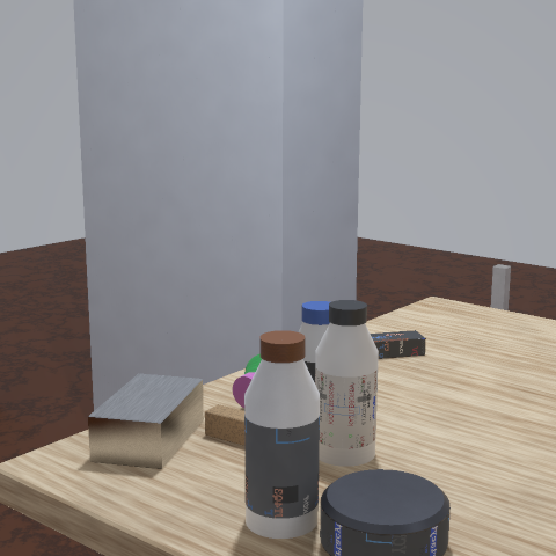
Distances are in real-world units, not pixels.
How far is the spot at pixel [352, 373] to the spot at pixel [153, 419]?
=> Roughly 15.8 cm
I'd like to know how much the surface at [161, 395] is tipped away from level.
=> Roughly 0 degrees
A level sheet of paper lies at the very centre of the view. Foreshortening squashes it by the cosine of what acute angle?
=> Roughly 76 degrees
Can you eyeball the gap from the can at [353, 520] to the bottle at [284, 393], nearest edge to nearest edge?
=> Roughly 0.7 cm
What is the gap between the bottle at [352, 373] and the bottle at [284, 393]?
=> Roughly 6.9 cm
